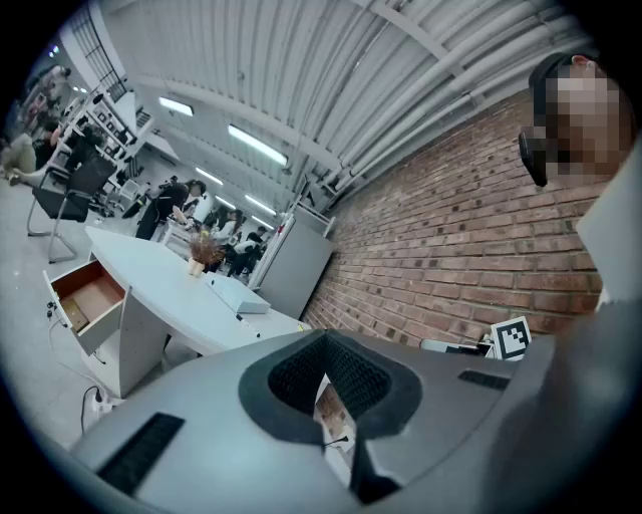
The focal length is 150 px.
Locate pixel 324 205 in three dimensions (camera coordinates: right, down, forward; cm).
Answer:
(2.7, -108.3, 314.7)

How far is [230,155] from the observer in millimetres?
3428

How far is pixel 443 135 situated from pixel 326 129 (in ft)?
5.200

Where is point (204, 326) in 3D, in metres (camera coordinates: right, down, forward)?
(-0.374, 0.222, 0.382)

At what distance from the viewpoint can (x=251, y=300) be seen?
0.719 meters

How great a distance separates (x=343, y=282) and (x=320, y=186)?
2.091 metres

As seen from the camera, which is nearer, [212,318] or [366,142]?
[212,318]

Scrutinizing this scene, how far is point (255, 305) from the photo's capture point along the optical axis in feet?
2.419

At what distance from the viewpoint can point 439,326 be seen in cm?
46.3

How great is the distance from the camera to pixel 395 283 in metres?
0.777

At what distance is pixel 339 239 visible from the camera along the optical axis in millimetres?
1873

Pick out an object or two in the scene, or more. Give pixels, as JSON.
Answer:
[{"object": "desk", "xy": [151, 270]}]

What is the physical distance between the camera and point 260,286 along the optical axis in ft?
4.524

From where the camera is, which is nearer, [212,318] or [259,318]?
[212,318]

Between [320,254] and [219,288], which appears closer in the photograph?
[219,288]

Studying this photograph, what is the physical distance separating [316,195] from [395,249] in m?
2.432

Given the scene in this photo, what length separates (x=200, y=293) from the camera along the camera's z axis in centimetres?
57.4

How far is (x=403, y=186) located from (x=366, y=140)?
706 millimetres
